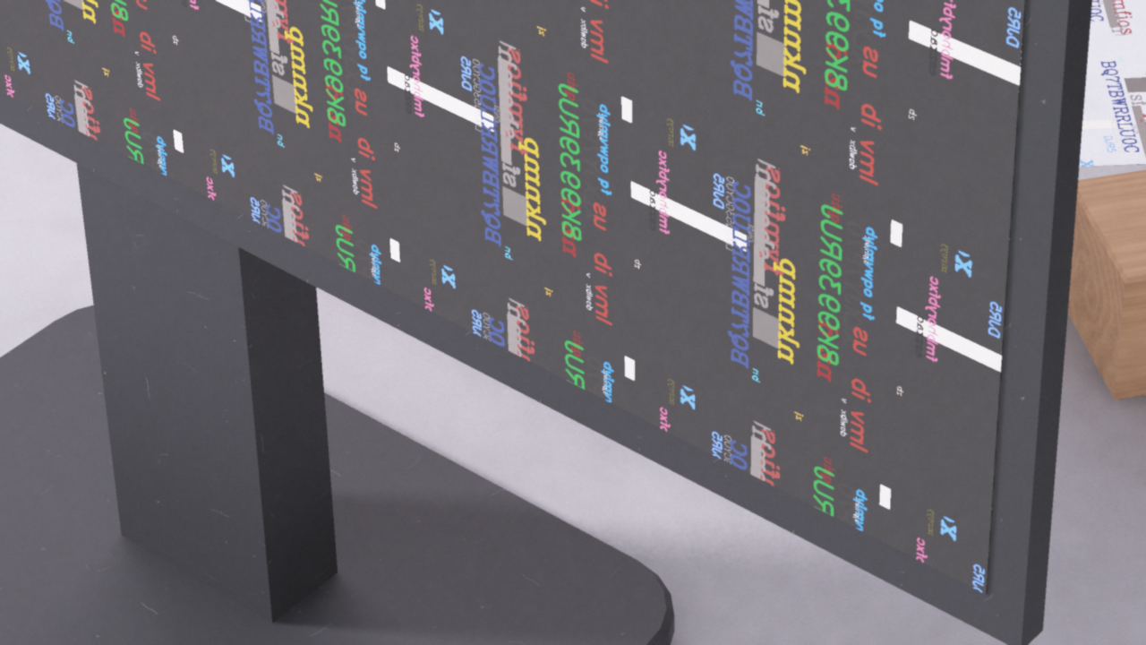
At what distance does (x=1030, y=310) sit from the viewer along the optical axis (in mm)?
731

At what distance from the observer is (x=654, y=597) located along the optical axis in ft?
3.26

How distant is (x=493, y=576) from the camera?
1.00 meters

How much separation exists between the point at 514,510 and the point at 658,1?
290mm

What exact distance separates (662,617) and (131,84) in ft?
0.68

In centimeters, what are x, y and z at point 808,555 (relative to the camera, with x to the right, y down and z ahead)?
(6.3, 6.2, 102.0)

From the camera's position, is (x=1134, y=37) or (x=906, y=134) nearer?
(x=906, y=134)

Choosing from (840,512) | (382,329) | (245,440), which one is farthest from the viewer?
(382,329)

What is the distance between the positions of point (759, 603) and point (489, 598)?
0.235 ft

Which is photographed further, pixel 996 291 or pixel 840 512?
pixel 840 512

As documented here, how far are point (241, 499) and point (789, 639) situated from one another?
0.15 metres

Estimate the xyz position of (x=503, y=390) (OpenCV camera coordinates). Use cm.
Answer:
(-2.0, 1.9, 107.7)

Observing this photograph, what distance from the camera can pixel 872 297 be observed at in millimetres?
758

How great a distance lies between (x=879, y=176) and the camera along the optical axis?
2.426ft

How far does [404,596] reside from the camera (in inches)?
39.20

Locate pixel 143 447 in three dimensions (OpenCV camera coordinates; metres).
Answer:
(-0.111, 0.032, 0.987)

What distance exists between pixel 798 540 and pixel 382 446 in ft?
0.38

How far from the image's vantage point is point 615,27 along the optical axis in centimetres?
76.9

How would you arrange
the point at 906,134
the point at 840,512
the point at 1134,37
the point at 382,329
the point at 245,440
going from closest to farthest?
the point at 906,134
the point at 840,512
the point at 245,440
the point at 382,329
the point at 1134,37

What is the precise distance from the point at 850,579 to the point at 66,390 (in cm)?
22.6

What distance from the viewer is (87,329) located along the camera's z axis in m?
1.09

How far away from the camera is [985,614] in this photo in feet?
2.58

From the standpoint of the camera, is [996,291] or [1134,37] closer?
[996,291]
